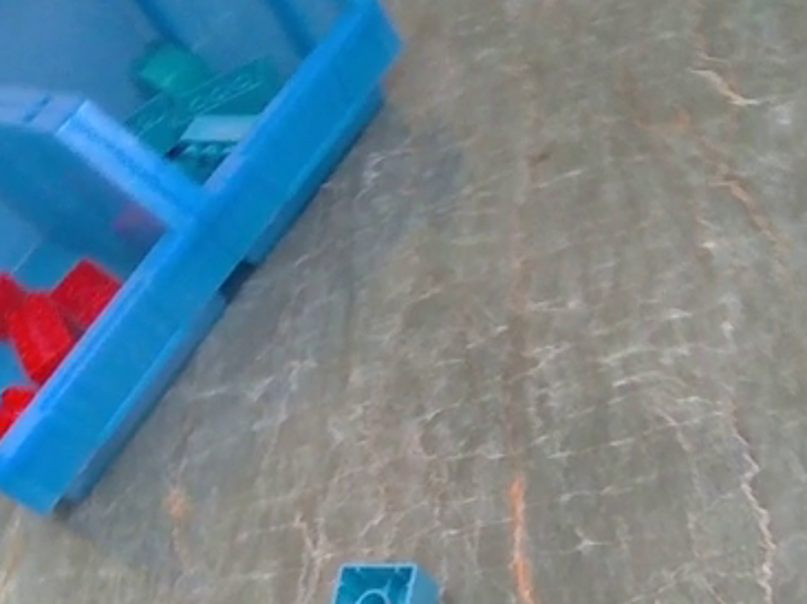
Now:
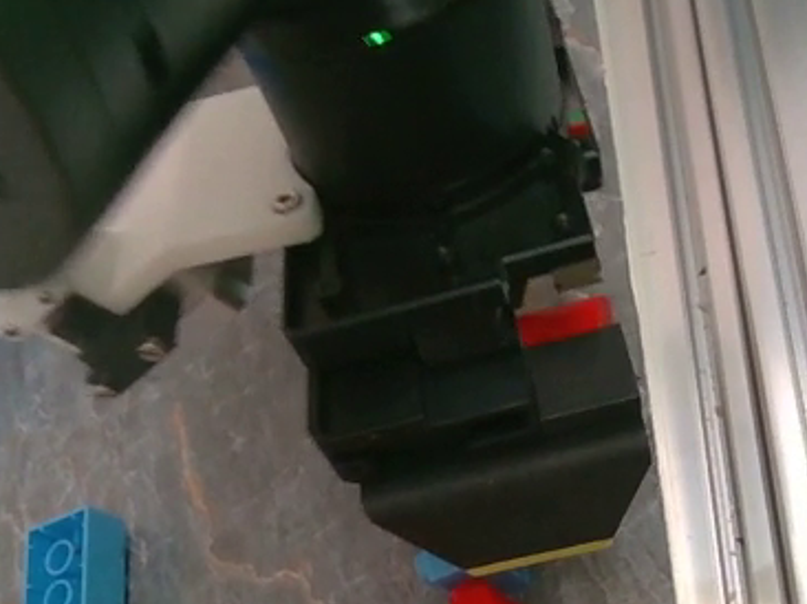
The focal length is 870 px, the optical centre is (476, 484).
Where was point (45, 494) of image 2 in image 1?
[347, 517]
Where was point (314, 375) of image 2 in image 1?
moved
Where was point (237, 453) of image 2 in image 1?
[582, 556]
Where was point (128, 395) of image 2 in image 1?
[464, 444]
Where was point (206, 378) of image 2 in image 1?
[559, 458]
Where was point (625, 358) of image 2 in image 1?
moved
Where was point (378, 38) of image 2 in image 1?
moved
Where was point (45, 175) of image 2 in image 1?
moved
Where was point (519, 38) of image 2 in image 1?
moved
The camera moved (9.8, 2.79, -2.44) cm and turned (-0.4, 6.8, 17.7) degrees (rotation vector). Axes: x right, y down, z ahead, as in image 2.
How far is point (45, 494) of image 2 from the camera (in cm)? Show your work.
Match in image 1: (347, 517)
Lens distortion: small
Corrected for the turn = (347, 517) rotated by (0.4, -6.8, -17.7) degrees = (257, 566)
Parallax in x = 257 - 45 = 212 px
Pixels from centre = 257 - 476 = -219 px
Depth = (focal length × move right - pixels from centre × move ahead) / parallax = (870 × 9.8 - (-219) × (-2.44)) / 212 = (8526 - 534.36) / 212 = 7991.64 / 212 = 37.7 cm
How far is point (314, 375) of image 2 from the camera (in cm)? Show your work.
Match in image 1: it moved, so can't triangulate
Depth ≈ 16.7 cm
